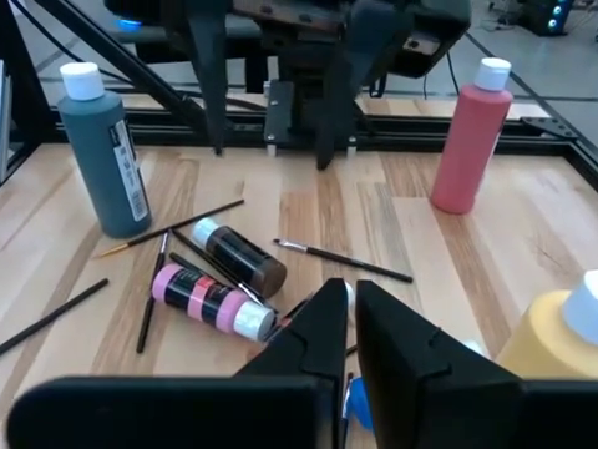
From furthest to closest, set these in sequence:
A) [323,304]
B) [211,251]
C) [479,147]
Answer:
[479,147]
[211,251]
[323,304]

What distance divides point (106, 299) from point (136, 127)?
288 millimetres

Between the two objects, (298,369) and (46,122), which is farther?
(46,122)

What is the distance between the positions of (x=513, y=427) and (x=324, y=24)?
8.19 inches

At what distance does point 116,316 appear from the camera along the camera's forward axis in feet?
1.115

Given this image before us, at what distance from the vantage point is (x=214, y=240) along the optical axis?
370 mm

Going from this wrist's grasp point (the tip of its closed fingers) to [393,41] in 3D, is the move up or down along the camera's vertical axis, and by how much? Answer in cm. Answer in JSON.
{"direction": "up", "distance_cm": 10.9}

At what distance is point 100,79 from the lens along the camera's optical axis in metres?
0.333

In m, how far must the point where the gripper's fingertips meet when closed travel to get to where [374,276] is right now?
0.281

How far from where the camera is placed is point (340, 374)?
2.43 inches

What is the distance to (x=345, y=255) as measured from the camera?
0.402 m

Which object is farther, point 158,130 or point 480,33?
point 480,33

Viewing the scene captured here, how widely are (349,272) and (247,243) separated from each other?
0.100m

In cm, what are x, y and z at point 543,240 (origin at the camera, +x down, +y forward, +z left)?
(1.7, 42.8, -26.6)

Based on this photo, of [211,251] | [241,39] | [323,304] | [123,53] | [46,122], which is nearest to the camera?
[323,304]

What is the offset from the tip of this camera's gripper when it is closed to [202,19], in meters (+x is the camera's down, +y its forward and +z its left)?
(-0.109, 0.070, 0.056)

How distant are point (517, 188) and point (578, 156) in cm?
12.4

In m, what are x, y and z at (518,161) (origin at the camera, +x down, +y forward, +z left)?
(-0.087, 0.551, -0.306)

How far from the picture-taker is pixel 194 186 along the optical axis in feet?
1.582

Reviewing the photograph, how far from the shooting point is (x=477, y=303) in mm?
358

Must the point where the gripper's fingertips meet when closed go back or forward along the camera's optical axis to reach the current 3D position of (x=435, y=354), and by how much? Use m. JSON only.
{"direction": "back", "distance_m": 0.044}

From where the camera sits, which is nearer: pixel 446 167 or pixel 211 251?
pixel 211 251

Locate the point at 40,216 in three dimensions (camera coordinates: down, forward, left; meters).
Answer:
(-0.008, 0.433, 0.271)

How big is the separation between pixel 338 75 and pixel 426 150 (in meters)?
0.402

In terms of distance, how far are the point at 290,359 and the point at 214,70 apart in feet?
0.490

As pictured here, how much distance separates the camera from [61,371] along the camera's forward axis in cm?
30.1

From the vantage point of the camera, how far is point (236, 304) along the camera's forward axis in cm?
31.4
